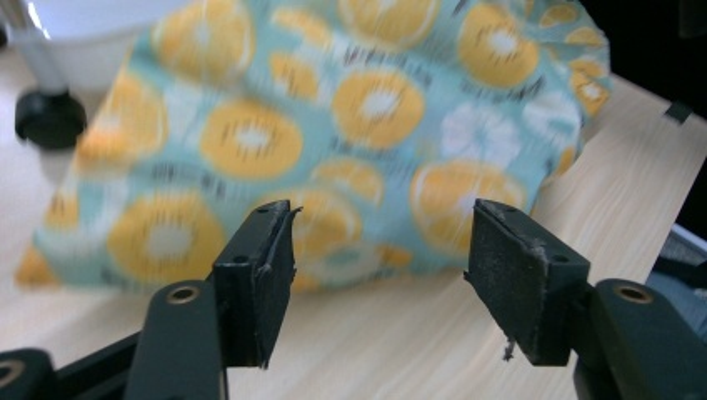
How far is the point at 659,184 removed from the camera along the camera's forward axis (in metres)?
0.330

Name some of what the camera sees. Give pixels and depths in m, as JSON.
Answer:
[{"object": "bag", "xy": [334, 107], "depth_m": 0.187}, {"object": "black caster", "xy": [50, 117], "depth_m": 0.225}]

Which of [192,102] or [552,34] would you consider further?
[552,34]

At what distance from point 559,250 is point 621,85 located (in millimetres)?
502

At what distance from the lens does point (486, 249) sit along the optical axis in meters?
0.094

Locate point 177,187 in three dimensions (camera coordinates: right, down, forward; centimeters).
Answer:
(-7.7, -0.6, 15.9)

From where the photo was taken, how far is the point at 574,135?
0.682 feet

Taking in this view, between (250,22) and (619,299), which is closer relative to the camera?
(619,299)

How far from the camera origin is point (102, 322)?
7.05 inches

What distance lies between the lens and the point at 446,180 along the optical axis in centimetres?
18.5

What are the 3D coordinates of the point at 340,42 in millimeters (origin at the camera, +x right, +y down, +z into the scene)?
(-7, -87, 198)

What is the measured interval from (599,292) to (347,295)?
16.0 cm

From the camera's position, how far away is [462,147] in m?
0.194

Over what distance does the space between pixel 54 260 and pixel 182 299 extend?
4.91 inches

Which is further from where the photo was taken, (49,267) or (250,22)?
(250,22)

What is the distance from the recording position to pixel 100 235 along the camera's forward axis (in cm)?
15.0

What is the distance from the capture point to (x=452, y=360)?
0.197m

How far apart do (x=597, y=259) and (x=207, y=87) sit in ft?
0.919
